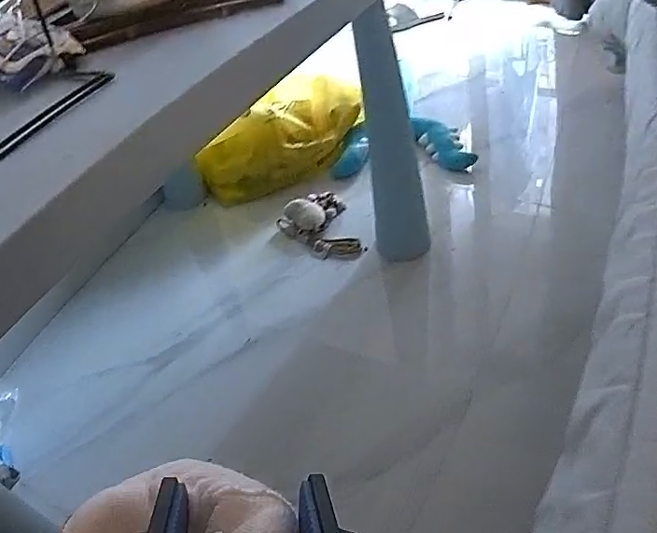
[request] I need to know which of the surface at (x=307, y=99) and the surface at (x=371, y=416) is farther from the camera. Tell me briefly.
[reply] That would be the surface at (x=307, y=99).
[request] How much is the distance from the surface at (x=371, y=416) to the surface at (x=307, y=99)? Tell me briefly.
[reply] Looks like 65.5 cm.
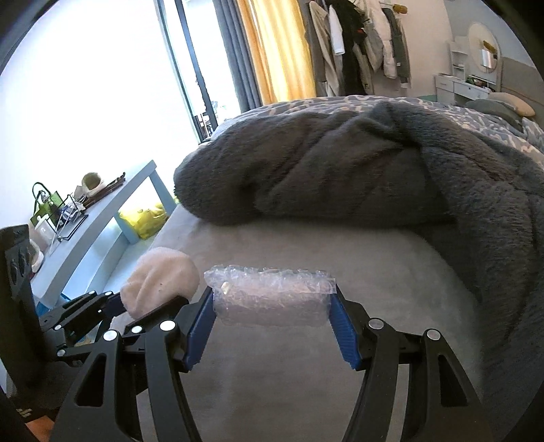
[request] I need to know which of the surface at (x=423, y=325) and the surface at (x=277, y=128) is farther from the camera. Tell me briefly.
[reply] That would be the surface at (x=277, y=128).
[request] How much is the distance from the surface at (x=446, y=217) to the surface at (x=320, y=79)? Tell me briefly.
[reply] Looks like 154.9 cm.
